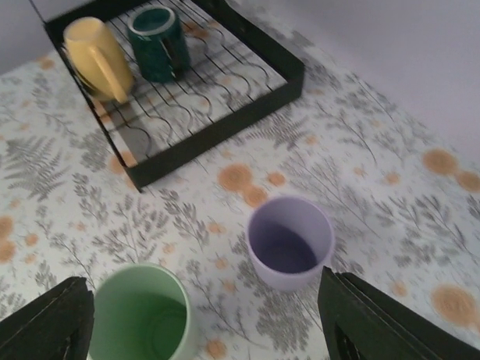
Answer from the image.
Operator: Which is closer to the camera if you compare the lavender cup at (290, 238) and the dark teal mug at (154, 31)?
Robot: The lavender cup is closest.
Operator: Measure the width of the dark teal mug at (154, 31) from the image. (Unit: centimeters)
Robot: Best guess: 8.1 cm.
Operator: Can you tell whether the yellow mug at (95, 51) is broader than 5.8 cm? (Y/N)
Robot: Y
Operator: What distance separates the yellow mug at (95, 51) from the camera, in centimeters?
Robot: About 47.0 cm from the camera.
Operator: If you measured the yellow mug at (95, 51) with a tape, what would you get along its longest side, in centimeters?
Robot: Roughly 13.2 cm.
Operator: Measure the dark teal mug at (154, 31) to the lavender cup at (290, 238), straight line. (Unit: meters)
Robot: My estimate is 0.339 m.
